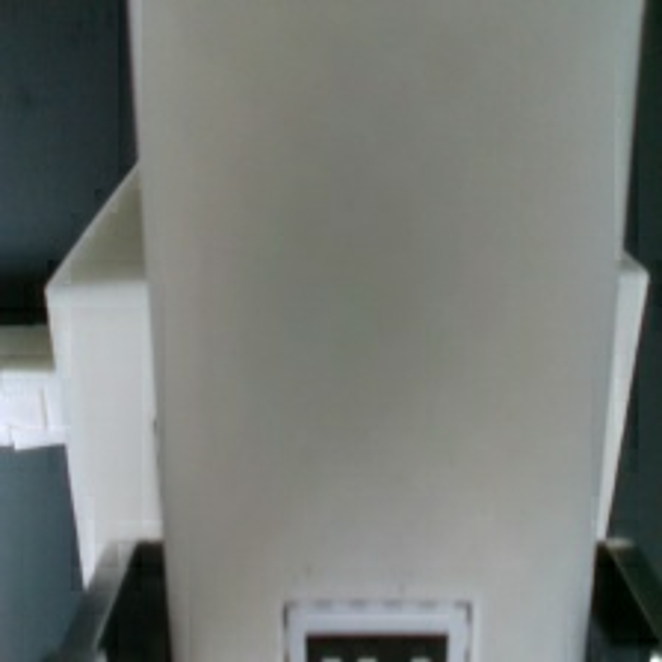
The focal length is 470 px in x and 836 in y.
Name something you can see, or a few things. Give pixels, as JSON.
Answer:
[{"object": "tag", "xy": [376, 630]}]

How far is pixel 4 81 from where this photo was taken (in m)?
0.199

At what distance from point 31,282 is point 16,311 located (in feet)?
0.038

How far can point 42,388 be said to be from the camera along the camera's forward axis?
198 mm

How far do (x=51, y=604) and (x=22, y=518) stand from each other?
0.032 metres

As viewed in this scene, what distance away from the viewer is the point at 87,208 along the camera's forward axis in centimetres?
21.3

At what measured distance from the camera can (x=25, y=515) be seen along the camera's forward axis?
24.0 centimetres

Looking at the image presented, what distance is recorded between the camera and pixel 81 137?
20.7 centimetres

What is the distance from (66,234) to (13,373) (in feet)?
0.134

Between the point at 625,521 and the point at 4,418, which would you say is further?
the point at 625,521

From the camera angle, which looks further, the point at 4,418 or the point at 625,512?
the point at 625,512

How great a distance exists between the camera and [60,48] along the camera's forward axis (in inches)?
7.81

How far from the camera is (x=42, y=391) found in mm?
198

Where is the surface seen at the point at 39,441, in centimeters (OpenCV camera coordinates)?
(-12.8, 2.8, 20.2)

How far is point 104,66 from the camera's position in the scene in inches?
7.95

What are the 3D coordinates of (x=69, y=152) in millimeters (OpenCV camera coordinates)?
(-118, -43, 207)
